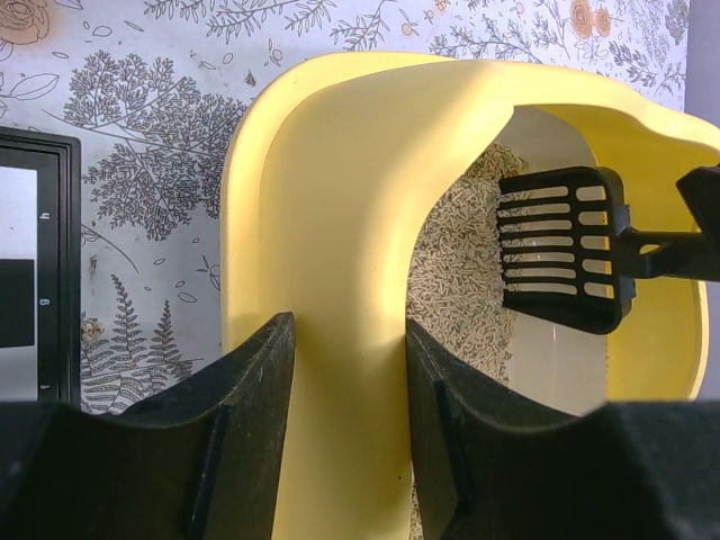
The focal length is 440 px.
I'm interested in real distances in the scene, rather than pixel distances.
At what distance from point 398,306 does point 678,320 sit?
234mm

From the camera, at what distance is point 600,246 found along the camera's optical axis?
26.3 centimetres

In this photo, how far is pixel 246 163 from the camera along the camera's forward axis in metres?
0.15

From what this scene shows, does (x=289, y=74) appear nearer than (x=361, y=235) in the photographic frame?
No

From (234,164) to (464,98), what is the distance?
0.256 feet

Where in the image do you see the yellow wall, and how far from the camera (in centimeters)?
(338, 281), 12.8 centimeters

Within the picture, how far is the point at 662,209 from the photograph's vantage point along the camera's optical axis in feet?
0.85

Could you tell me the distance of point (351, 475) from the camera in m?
0.13

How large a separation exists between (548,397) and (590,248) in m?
0.13

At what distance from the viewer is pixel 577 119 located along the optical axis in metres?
0.25

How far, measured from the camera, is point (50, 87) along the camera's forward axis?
0.636ft

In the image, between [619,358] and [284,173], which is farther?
[619,358]

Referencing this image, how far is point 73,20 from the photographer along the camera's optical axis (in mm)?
198

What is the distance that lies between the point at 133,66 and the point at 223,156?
5.8cm

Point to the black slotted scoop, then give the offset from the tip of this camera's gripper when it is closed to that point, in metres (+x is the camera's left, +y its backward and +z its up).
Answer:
(559, 261), offset (-0.141, -0.144, 0.026)

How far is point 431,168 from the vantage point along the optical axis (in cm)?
11.6

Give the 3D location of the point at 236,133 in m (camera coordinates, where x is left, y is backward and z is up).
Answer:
(0.040, -0.153, 0.049)

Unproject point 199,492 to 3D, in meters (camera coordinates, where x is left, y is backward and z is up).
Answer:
(0.021, -0.061, -0.031)

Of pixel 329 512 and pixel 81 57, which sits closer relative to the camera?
pixel 329 512
